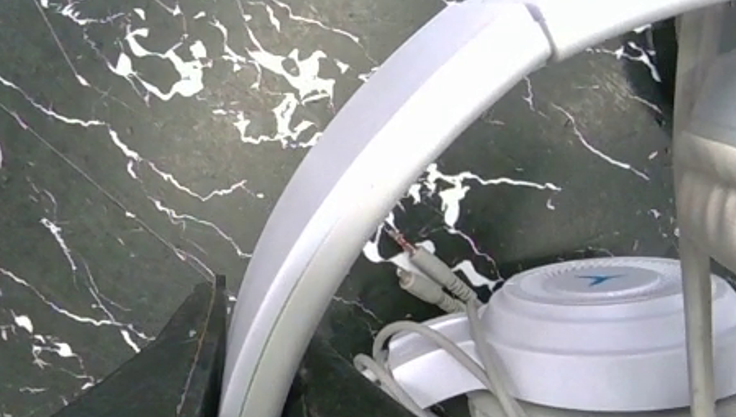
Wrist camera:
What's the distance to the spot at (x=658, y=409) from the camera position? 232 mm
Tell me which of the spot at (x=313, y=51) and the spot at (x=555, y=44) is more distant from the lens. the spot at (x=313, y=51)
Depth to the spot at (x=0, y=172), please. 298 mm
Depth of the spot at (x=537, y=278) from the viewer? 291 mm
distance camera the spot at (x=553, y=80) 327 mm
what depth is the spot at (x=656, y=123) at 333 mm
